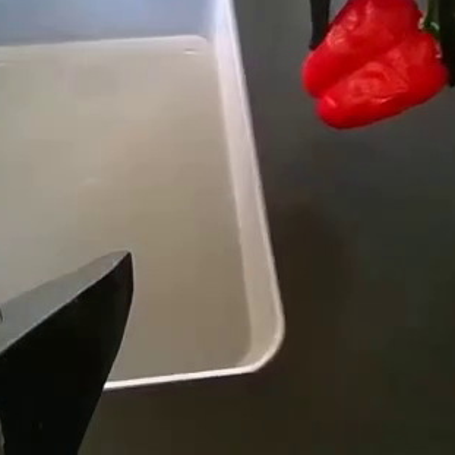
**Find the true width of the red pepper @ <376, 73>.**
6 cm

